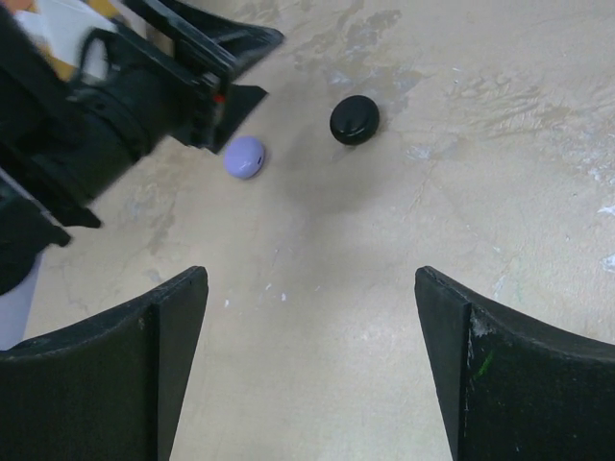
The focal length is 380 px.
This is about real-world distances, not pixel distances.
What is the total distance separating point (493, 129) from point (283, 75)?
0.249m

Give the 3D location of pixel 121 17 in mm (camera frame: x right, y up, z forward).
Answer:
(-138, 156, 267)

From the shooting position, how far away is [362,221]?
0.344 meters

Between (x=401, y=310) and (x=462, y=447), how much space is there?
0.668 ft

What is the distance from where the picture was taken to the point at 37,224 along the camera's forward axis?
0.699 ft

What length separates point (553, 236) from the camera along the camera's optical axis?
26.7 cm

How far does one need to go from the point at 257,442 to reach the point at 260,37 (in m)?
0.347

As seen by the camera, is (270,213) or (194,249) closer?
(270,213)

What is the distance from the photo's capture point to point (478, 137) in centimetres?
31.2

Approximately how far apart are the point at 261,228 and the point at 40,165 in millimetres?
213

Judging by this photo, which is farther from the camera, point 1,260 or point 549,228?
point 549,228

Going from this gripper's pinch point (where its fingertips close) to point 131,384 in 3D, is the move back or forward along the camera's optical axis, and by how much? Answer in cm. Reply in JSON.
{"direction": "back", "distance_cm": 6.0}

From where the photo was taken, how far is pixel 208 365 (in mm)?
389

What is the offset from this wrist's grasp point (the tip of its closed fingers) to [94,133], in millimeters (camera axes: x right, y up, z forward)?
(-136, 80, 85)

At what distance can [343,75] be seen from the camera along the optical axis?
398 mm

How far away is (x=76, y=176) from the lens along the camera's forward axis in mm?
229

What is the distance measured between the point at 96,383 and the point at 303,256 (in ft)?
0.958

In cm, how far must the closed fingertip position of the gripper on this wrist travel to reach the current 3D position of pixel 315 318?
20.2

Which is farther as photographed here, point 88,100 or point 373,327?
point 373,327

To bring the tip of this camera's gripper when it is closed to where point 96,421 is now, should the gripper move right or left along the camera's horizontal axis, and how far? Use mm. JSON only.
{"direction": "left", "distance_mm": 43}

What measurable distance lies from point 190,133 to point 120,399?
0.259 m

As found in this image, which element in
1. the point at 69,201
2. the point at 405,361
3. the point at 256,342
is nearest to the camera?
the point at 69,201

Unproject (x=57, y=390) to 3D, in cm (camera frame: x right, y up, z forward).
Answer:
(-4.4, -2.7, 6.4)

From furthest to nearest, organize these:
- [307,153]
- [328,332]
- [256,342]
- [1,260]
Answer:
1. [307,153]
2. [256,342]
3. [328,332]
4. [1,260]

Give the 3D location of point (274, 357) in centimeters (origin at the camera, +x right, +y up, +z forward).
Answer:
(-3.7, -11.5, 35.3)

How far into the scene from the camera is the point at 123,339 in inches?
3.38

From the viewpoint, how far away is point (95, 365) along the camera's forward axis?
0.247 feet
